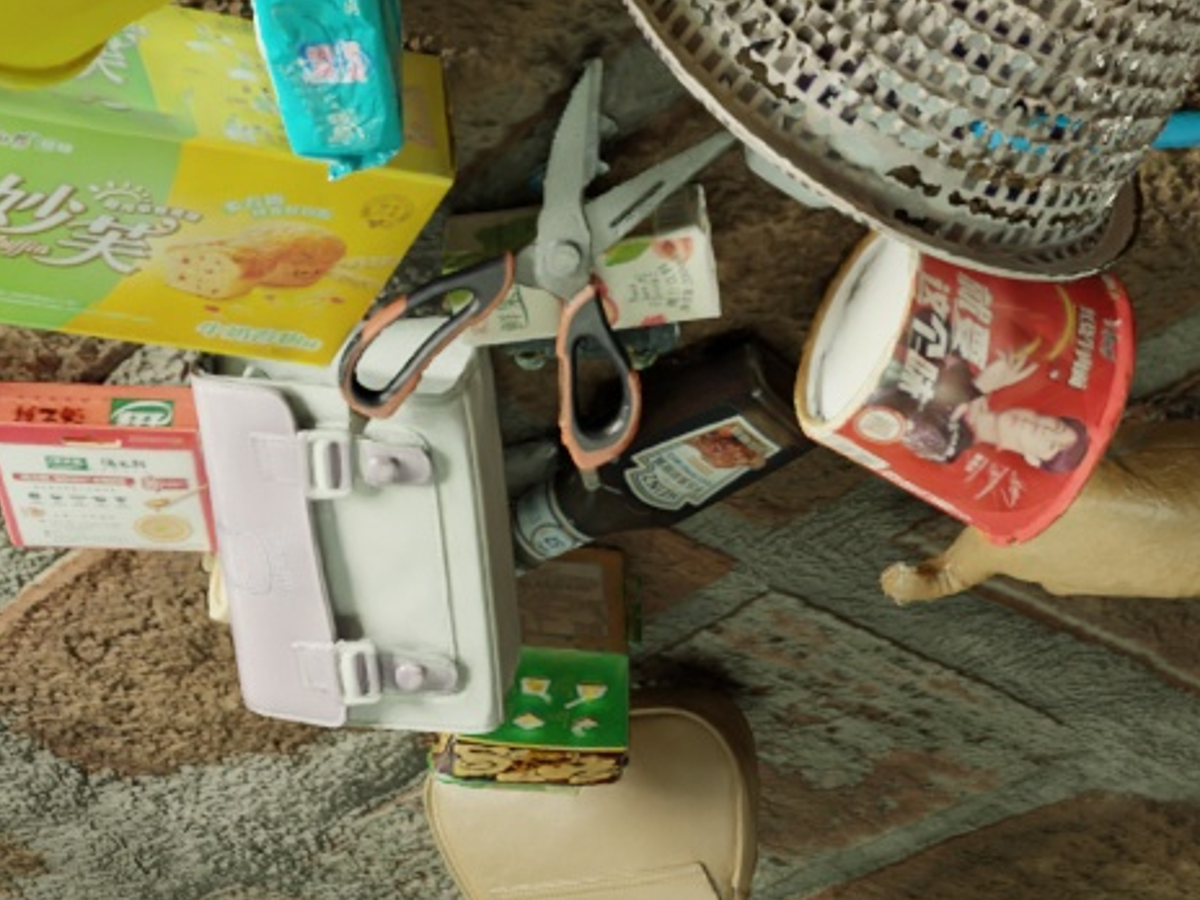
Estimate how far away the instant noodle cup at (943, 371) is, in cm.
108.4
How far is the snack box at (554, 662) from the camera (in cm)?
134.1
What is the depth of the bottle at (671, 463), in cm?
121.0
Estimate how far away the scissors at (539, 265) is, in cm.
105.3
